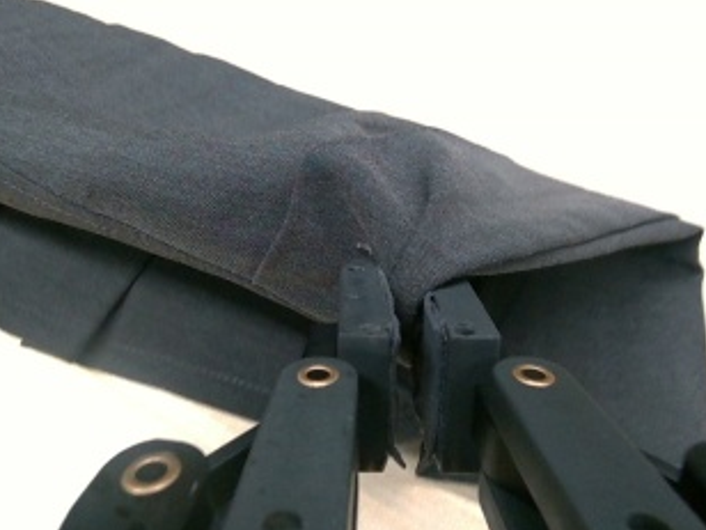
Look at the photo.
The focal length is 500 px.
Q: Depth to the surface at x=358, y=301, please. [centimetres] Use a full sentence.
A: Looking through the camera, the surface at x=358, y=301 is about 9.0 centimetres away.
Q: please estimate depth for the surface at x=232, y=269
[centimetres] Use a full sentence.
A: From the lens, the surface at x=232, y=269 is about 15.5 centimetres away.
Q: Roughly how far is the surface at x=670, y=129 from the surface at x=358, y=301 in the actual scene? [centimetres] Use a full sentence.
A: Between the surface at x=670, y=129 and the surface at x=358, y=301, the distance is 24.5 centimetres.
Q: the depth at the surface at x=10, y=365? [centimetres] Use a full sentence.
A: Looking through the camera, the surface at x=10, y=365 is about 17.8 centimetres away.
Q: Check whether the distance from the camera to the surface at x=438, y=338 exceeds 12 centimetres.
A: no
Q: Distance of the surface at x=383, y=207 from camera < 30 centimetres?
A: yes
